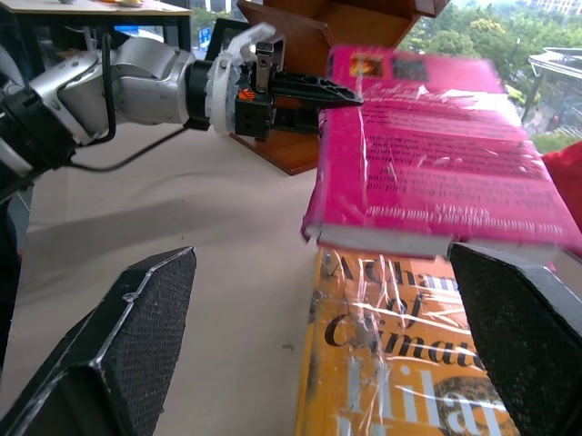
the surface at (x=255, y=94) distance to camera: 28.1 cm
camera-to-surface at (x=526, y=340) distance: 6.8 cm
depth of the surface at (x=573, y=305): 6.4 cm
